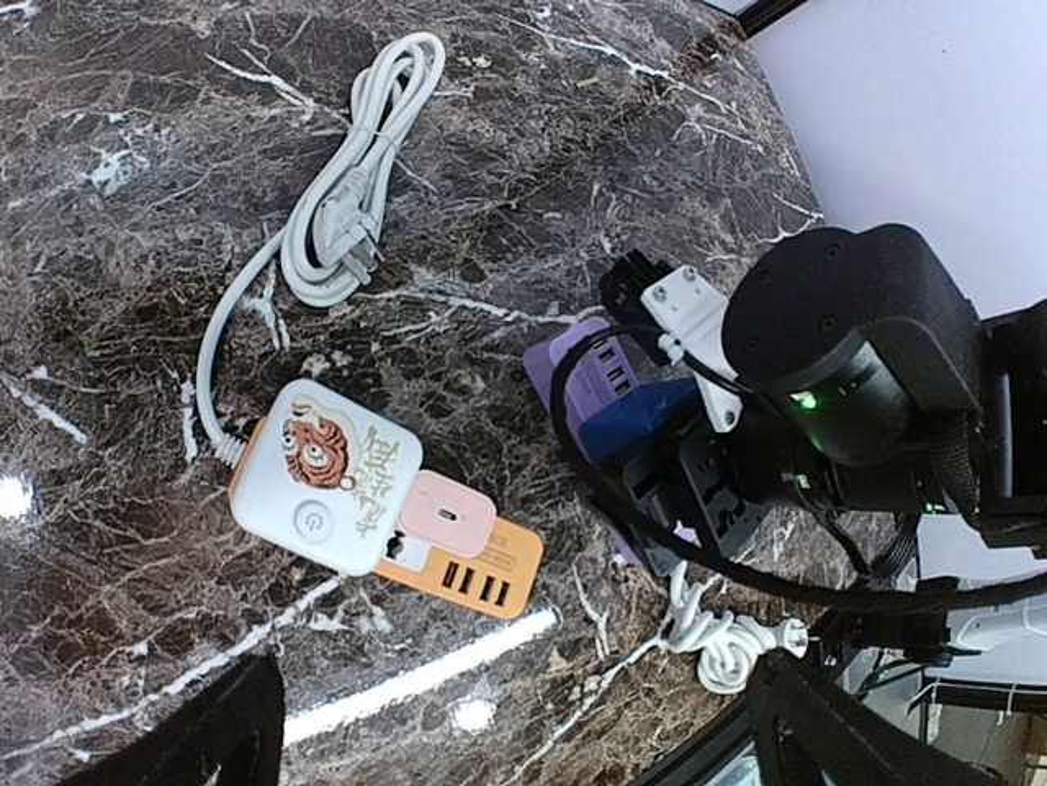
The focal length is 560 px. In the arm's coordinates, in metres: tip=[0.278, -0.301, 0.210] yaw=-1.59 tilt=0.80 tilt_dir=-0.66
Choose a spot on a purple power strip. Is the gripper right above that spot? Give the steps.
Purple power strip: at (601, 377)
Where the gripper would land: (312, 572)
Offset right in the image ≈ 0.156 m
Offset up in the image ≈ 0.107 m
Image right, in the arm's axes = (cos(yaw), sin(yaw)) = (cos(-1.59), sin(-1.59)) = (-0.019, -1.000)
Image up, in the arm's axes = (-sin(yaw), cos(yaw)) = (1.000, -0.019)
Move = offset right × image right + offset up × image up = 0.156 × (-0.019, -1.000) + 0.107 × (1.000, -0.019) = (0.104, -0.158) m
Target = tip + move = (0.278, -0.301) + (0.104, -0.158) = (0.382, -0.459) m
Length of the move = √(0.104² + (-0.158)²) = 0.189 m
Lined up (within 0.02 m)? 0.189 ≥ 0.02, so no
